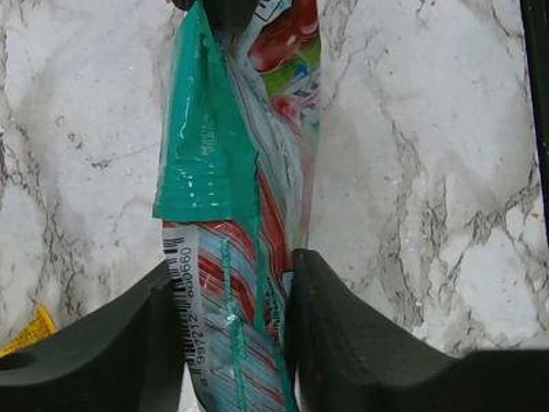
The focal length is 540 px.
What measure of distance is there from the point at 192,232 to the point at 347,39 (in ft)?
0.79

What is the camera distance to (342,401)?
0.07 metres

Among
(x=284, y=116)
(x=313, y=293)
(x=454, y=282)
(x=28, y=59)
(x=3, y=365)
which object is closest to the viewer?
(x=3, y=365)

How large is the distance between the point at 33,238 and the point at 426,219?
0.709 ft

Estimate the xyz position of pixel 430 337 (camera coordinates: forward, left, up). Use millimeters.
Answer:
(285, -82, -69)

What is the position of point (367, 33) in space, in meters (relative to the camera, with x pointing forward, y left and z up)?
(0.319, -0.055, 0.103)

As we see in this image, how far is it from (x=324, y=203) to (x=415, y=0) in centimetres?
13.8

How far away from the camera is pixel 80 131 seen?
1.002 feet

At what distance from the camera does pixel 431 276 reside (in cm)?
29.1

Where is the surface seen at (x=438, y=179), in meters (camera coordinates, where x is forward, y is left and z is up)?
(0.302, -0.092, 0.015)

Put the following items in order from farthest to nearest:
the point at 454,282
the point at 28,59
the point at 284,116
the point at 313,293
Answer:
the point at 28,59 → the point at 454,282 → the point at 284,116 → the point at 313,293

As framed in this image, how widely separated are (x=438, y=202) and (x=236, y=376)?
0.21m

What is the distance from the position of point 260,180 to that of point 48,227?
0.707 feet

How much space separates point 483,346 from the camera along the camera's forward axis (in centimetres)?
28.4

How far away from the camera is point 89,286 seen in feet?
0.95

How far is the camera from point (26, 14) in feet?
1.05

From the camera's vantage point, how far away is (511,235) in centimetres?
29.6

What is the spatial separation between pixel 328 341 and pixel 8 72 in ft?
0.98

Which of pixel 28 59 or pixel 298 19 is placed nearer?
pixel 298 19

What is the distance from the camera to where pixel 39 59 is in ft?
1.03

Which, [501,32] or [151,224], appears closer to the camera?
[151,224]

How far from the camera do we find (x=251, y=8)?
11.3 centimetres
